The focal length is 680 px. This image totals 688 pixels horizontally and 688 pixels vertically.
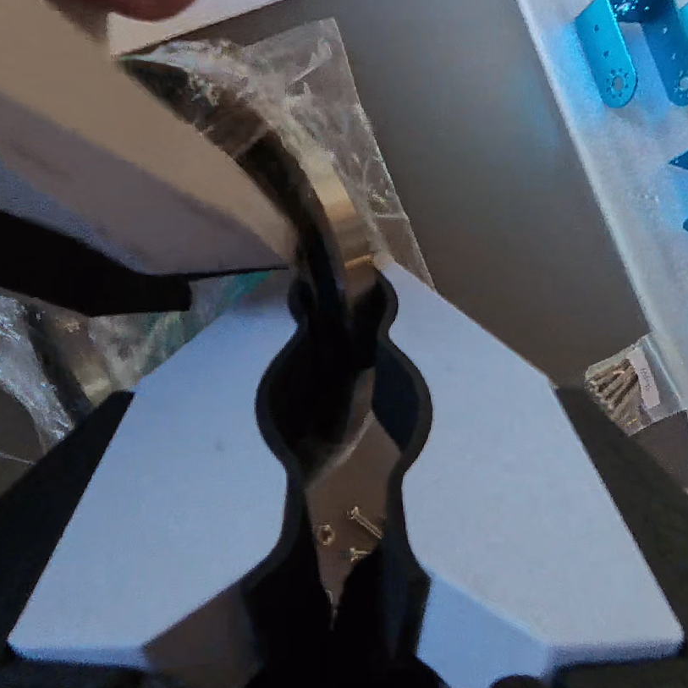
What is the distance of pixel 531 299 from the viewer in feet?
1.084

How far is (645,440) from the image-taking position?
33.1 centimetres

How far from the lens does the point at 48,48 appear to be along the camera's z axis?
71 millimetres

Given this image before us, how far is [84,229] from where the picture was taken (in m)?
0.087

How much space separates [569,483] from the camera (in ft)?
0.265

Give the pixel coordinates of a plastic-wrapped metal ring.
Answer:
[332, 213]

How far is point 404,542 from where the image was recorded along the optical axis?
0.074 metres
